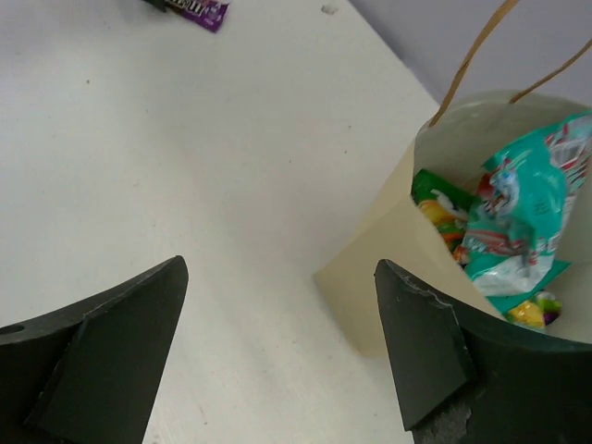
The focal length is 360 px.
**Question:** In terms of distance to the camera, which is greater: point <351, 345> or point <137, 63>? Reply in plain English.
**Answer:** Measured from the camera, the farther of point <351, 345> and point <137, 63> is point <137, 63>.

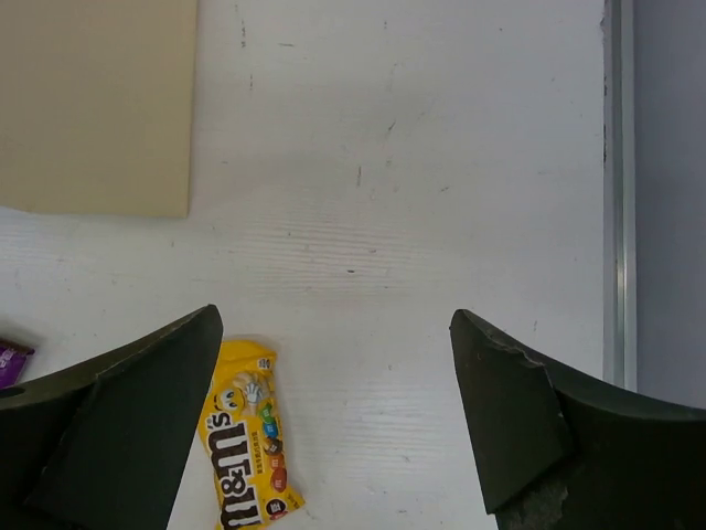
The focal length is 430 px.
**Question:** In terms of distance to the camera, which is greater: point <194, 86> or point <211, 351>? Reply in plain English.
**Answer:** Measured from the camera, the farther of point <194, 86> and point <211, 351> is point <194, 86>.

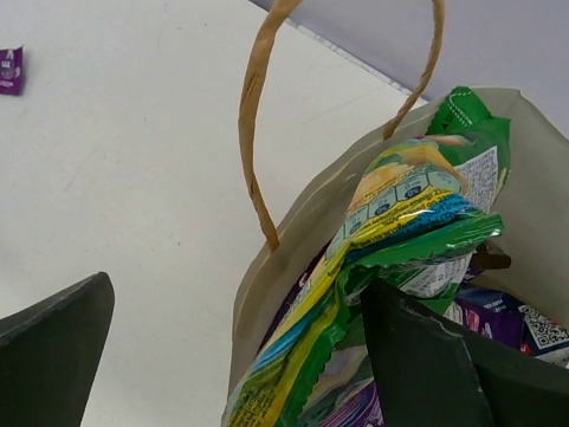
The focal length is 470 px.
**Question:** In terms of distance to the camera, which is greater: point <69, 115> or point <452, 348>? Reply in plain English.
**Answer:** Measured from the camera, the farther of point <69, 115> and point <452, 348> is point <69, 115>.

